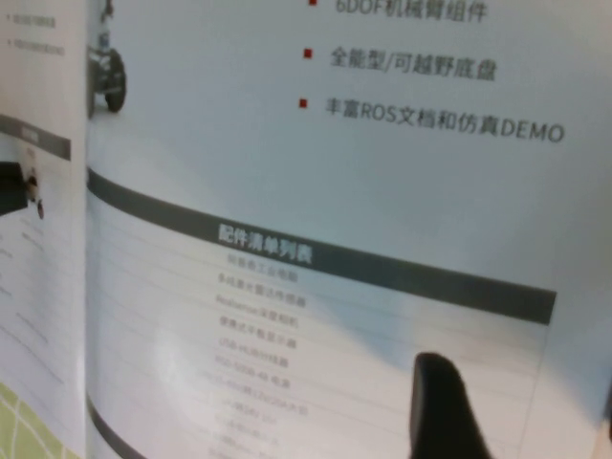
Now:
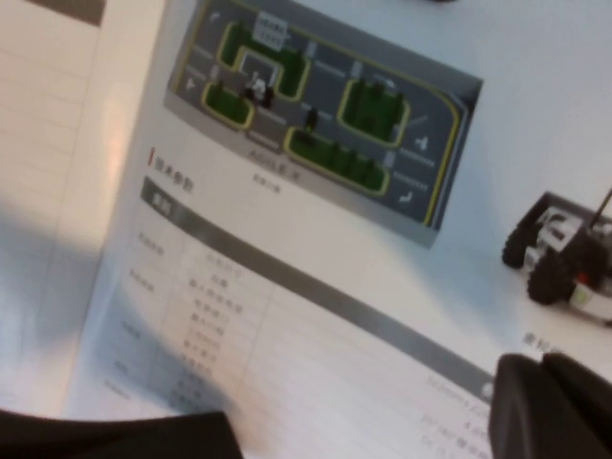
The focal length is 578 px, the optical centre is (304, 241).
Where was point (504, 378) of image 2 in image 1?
on the gripper
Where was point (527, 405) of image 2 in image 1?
on the gripper
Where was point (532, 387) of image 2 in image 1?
on the gripper
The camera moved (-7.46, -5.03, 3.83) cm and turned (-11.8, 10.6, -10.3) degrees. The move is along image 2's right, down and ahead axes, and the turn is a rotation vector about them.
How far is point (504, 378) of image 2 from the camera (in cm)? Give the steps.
Match in image 1: it moves with the camera, so can't triangulate
Estimated depth ≈ 11.1 cm
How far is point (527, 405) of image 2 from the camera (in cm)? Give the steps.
Match in image 1: it moves with the camera, so can't triangulate
Estimated depth ≈ 9.5 cm
